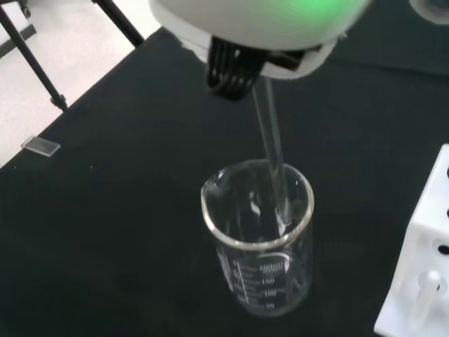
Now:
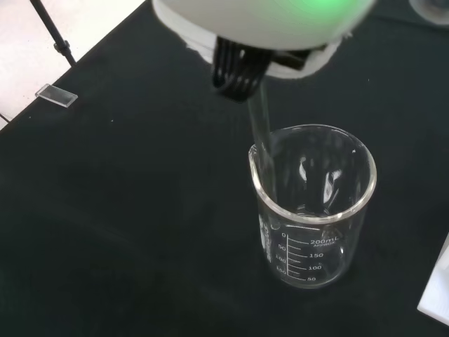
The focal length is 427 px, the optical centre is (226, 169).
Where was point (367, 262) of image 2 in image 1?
[327, 288]
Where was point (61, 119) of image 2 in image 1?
[44, 167]
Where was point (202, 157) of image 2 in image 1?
[174, 196]
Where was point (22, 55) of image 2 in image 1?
[23, 110]
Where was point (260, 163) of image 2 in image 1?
[212, 197]
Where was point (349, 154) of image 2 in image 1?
[293, 185]
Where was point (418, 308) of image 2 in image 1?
[374, 329]
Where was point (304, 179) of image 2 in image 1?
[258, 213]
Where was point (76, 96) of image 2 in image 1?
[59, 146]
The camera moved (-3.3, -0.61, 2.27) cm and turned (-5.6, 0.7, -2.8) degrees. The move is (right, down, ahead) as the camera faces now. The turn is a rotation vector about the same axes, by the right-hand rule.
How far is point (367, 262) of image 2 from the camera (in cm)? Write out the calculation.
Same point in image 1: (327, 288)
Lens distortion: small
With the camera's turn undone = (327, 288) rotated by (5.6, -0.7, 2.8) degrees = (315, 248)
Parallax in x = 315 - 367 = -52 px
Pixels from centre = 315 - 226 = 89 px
Depth = (focal length * move right - pixels from centre * move ahead) / parallax = (427 * (-3.3) - 89 * 2.27) / (-52) = (-1409.1 - 202.03) / (-52) = -1611.13 / (-52) = 31.0 cm
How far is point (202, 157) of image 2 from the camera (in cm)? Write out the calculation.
Same point in image 1: (174, 196)
Lens distortion: small
With the camera's turn undone = (174, 196) rotated by (5.6, -0.7, 2.8) degrees = (169, 152)
Parallax in x = 169 - 202 = -33 px
Pixels from centre = 169 - 226 = -57 px
Depth = (focal length * move right - pixels from centre * move ahead) / parallax = (427 * (-3.3) - (-57) * 2.27) / (-33) = (-1409.1 - (-129.39)) / (-33) = -1279.71 / (-33) = 38.8 cm
